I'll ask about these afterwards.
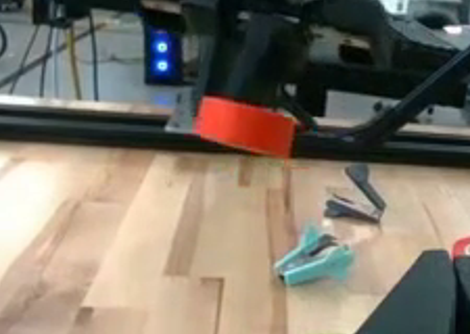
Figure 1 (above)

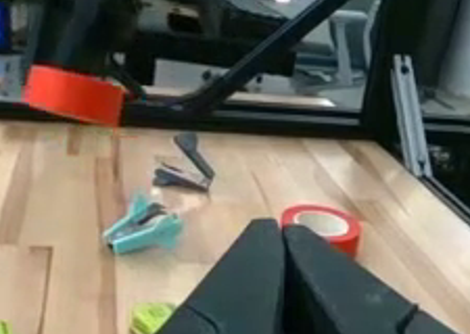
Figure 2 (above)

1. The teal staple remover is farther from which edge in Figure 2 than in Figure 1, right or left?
Right
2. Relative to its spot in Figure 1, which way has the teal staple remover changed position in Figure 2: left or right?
Left
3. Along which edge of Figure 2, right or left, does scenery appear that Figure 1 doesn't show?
Right
